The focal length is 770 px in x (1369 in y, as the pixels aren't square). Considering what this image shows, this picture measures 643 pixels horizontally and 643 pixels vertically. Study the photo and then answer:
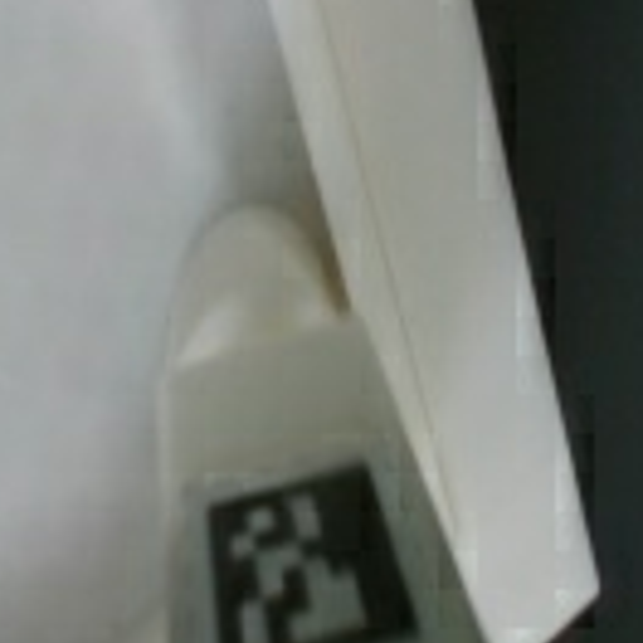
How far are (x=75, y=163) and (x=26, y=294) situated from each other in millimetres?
17

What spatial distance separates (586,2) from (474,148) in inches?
1.70

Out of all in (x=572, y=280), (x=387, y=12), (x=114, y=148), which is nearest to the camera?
(x=387, y=12)

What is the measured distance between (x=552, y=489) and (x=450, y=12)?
5.1 centimetres

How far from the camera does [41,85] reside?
133mm

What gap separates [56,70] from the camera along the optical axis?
133mm

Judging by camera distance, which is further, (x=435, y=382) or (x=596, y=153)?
(x=596, y=153)

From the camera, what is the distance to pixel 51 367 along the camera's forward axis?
0.143 m

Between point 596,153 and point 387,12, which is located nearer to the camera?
point 387,12

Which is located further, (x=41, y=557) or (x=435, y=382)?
(x=41, y=557)

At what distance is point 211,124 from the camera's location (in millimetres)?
139

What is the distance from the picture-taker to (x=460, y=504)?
0.133 meters

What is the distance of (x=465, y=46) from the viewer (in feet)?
0.386

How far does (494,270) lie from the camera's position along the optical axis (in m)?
0.126

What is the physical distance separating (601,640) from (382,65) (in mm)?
105

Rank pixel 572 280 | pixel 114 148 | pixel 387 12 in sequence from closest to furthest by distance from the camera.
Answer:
pixel 387 12 < pixel 114 148 < pixel 572 280

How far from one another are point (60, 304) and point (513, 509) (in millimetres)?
84

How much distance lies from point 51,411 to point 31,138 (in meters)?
0.030

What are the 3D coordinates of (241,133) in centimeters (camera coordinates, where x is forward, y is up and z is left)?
(14.0, 1.9, 1.5)

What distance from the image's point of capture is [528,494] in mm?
135

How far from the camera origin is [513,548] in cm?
13.6

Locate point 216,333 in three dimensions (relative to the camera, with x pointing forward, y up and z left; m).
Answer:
(0.124, -0.001, 0.017)

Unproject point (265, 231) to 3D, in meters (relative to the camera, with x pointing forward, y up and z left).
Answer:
(0.136, 0.009, 0.010)
